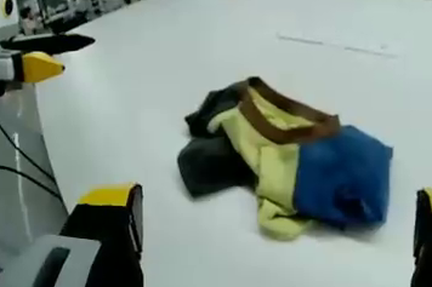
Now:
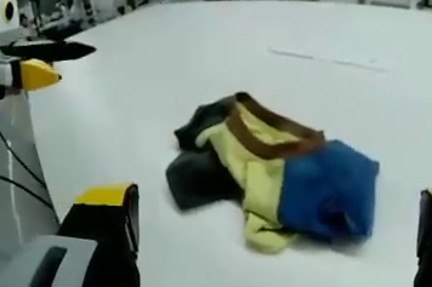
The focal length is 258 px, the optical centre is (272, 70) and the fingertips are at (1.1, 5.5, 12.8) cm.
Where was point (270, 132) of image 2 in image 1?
[283, 117]
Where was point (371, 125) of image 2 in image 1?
[384, 110]
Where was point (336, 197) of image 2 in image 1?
[352, 183]
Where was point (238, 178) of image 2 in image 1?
[251, 164]
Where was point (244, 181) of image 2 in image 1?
[258, 166]
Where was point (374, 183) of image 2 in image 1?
[388, 169]
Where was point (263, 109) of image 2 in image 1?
[276, 94]
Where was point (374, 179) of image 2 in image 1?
[388, 165]
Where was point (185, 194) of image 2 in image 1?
[196, 181]
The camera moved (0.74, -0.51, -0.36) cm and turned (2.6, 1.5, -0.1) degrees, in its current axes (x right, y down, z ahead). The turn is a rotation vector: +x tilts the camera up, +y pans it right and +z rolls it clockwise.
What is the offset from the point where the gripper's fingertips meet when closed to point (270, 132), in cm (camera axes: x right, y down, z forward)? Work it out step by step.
In image 1: (283, 117)
Lens distortion: small
Corrected for the turn = (283, 117) rotated by (-2.6, -1.5, 0.1) degrees = (276, 129)
Shift in x = 276 - 270 = 6 px, too small to triangulate
Depth ≈ 28.2 cm
Right of the camera = (x - centre x) * depth / focal length = (270 - 272) * 28.2 / 258 = -0.2 cm
Down from the camera = (y - centre y) * depth / focal length = (132 - 70) * 28.2 / 258 = 6.8 cm
From the fingertips = (right, down, depth) - fingertips = (-0.2, 6.8, 28.2) - (1.1, 5.5, 12.8) = (-1.3, 1.3, 15.4) cm
Is that point where the fingertips would close? no
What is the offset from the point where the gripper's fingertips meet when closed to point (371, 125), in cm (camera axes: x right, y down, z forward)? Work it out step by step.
In image 1: (384, 110)
Lens distortion: too large to triangulate
Depth ≈ 34.0 cm
Right of the camera ≈ 14.1 cm
Down from the camera ≈ 7.7 cm
From the fingertips = (right, down, depth) - fingertips = (14.1, 7.7, 34.0) - (1.1, 5.5, 12.8) = (13.0, 2.2, 21.2) cm
Is that point where the fingertips would close? no
